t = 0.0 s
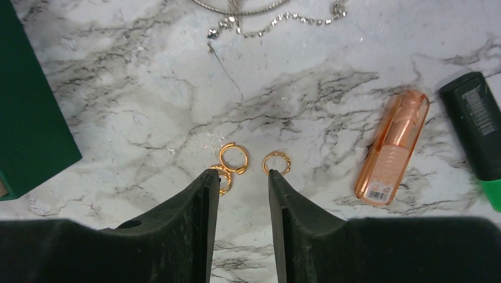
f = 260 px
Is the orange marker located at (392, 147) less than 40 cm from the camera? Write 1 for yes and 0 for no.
1
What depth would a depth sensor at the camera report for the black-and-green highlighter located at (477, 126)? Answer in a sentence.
The depth of the black-and-green highlighter located at (477, 126) is 16.2 cm.
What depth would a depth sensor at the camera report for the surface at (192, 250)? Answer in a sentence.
The distance from the camera to the surface at (192, 250) comes out to 9.1 cm.
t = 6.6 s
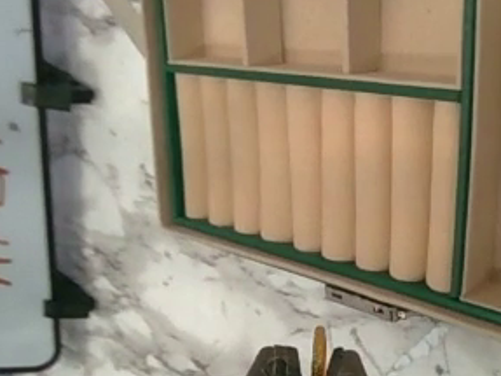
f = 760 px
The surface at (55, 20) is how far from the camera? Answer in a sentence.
The distance between the lens and the surface at (55, 20) is 50.3 cm.
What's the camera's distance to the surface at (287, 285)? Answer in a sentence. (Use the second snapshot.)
The depth at the surface at (287, 285) is 38.6 cm.
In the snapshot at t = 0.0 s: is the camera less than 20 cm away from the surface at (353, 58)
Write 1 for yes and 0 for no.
1
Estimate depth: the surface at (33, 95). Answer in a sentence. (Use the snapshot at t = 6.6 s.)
The distance from the camera to the surface at (33, 95) comes out to 47.5 cm.
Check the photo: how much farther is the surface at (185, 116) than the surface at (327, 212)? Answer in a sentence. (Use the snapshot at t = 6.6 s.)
The surface at (185, 116) is more remote from the camera than the surface at (327, 212) by 4.9 cm.
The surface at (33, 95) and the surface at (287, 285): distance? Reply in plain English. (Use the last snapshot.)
Straight-line distance, the surface at (33, 95) to the surface at (287, 285): 19.9 cm.
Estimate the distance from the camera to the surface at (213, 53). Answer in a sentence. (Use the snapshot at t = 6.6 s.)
Measured from the camera, the surface at (213, 53) is 31.5 cm away.
